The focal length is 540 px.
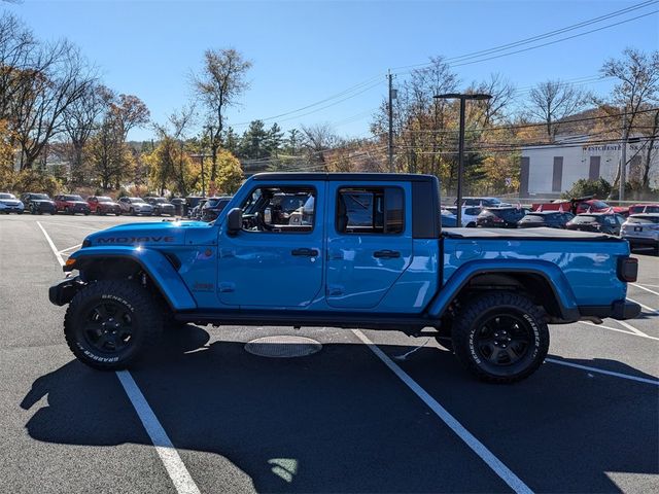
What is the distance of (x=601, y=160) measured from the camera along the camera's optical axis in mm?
56469

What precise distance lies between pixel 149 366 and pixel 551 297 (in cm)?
399

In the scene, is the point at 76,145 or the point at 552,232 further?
the point at 76,145

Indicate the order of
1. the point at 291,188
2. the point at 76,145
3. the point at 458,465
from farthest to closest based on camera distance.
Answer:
the point at 76,145 → the point at 291,188 → the point at 458,465

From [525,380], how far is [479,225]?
793 inches

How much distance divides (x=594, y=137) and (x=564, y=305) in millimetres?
57123

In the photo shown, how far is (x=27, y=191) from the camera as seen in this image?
53.0 meters

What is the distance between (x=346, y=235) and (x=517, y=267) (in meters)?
1.59

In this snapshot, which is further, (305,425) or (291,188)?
(291,188)

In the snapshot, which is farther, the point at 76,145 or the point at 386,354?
the point at 76,145

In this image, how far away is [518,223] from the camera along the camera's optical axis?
24578 mm

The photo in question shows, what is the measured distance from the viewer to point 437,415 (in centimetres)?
432

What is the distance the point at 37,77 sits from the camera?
5425cm

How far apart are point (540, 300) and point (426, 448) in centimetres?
233

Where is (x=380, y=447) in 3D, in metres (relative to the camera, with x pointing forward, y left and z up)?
(3.76, -0.36, -1.40)

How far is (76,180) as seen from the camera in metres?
66.9

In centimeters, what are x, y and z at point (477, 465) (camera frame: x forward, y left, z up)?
(352, -97, -143)

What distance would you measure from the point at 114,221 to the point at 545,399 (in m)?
30.9

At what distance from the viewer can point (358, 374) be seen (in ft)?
17.6

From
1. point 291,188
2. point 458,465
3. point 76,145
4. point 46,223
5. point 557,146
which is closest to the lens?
point 458,465

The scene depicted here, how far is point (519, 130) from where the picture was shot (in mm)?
67750

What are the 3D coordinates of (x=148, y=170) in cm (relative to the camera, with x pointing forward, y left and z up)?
(6906, 2323, 986)

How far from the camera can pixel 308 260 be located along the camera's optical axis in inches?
198
